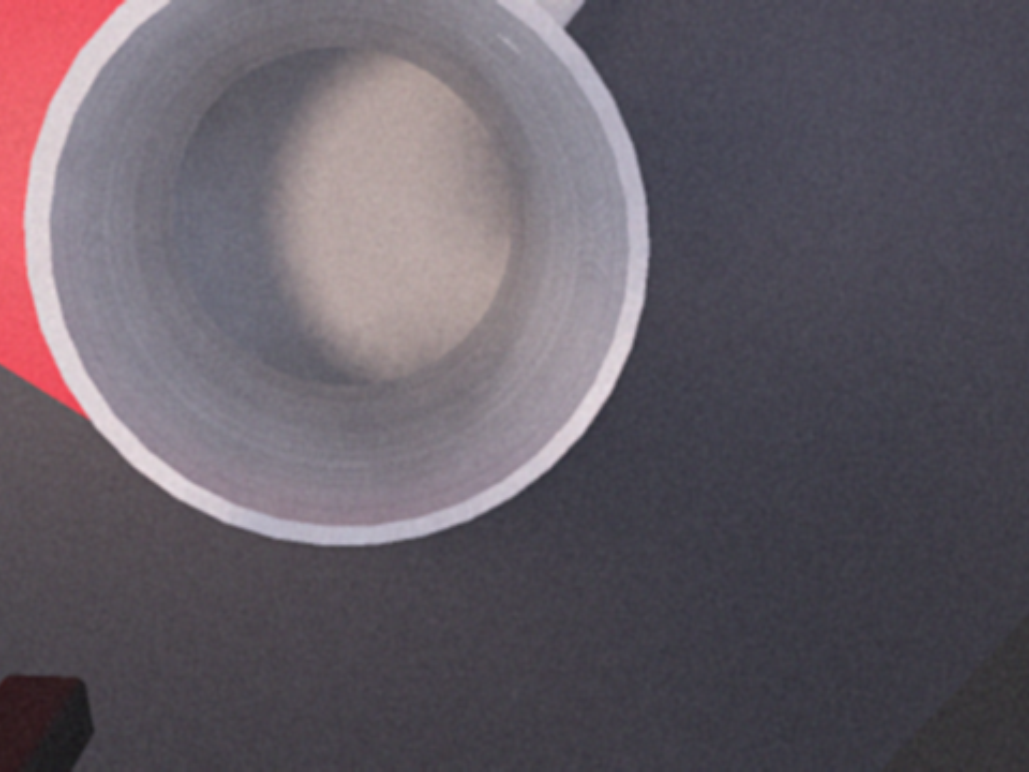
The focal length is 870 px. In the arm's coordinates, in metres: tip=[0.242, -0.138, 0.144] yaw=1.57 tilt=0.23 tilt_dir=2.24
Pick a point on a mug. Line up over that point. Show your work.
Mug: at (337, 254)
Spot straight below the gripper: (487, 496)
Offset right in the picture ≈ -0.023 m
Offset up in the picture ≈ 0.029 m
Picture right, in the arm's axes = (cos(yaw), sin(yaw)) = (cos(1.57), sin(1.57)) = (0.001, 1.000)
Picture up, in the arm's axes = (-sin(yaw), cos(yaw)) = (-1.000, 0.001)
Move = offset right × picture right + offset up × picture up = -0.023 × (0.001, 1.000) + 0.029 × (-1.000, 0.001) = (-0.029, -0.023) m
Target = tip + move = (0.242, -0.138) + (-0.029, -0.023) = (0.213, -0.161) m
Length of the move = √((-0.029)² + (-0.023)²) = 0.037 m
Lined up before moving (within 0.02 m)? 0.037 ≥ 0.02, so no
